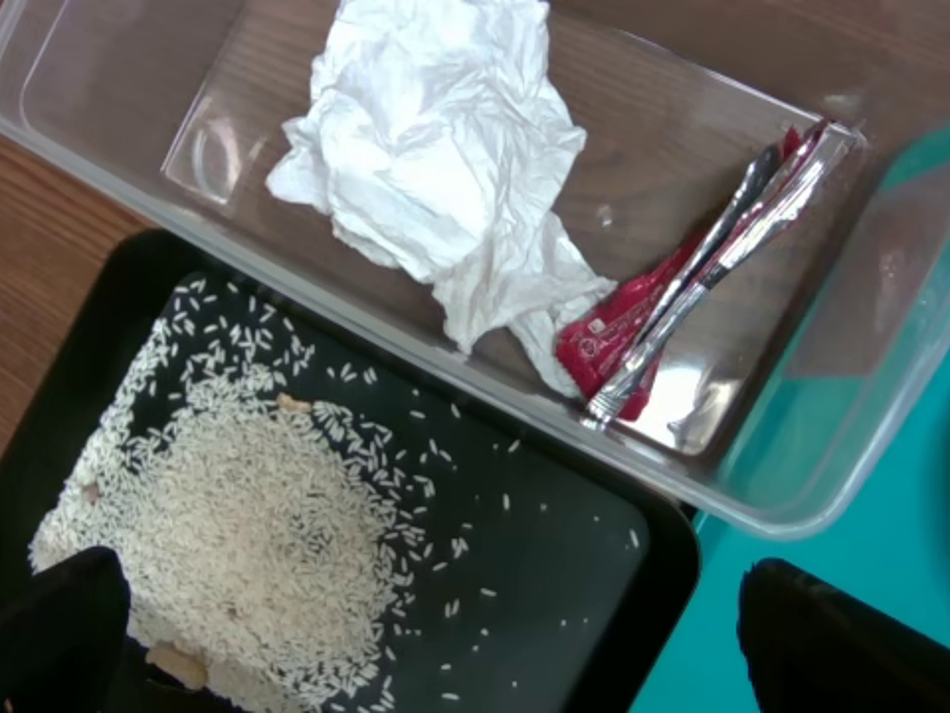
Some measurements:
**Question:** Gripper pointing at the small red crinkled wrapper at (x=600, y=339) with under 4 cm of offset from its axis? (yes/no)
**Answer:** no

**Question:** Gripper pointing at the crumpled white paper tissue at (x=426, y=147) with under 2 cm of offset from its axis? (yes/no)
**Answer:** no

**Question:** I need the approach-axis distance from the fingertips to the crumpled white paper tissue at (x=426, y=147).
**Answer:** Measured along the approach axis, the fingertips are short of the crumpled white paper tissue at (x=426, y=147) by 20.9 cm.

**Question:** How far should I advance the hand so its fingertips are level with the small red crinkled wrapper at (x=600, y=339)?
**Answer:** The small red crinkled wrapper at (x=600, y=339) lies ahead of the gripper tips, along the gripper axis, by 16.8 cm.

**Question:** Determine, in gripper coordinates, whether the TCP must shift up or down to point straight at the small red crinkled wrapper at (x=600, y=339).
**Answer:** In the gripper frame, pointing straight at the small red crinkled wrapper at (x=600, y=339) requires the gripper to move down.

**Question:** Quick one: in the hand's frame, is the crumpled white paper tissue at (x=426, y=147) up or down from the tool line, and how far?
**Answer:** For the arm to point straight at the crumpled white paper tissue at (x=426, y=147), its up/down shift in the gripper frame is 3.3 cm up.

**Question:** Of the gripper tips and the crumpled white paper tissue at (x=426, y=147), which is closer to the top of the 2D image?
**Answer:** The crumpled white paper tissue at (x=426, y=147) is nearer the top of the 2D image than the gripper tips.

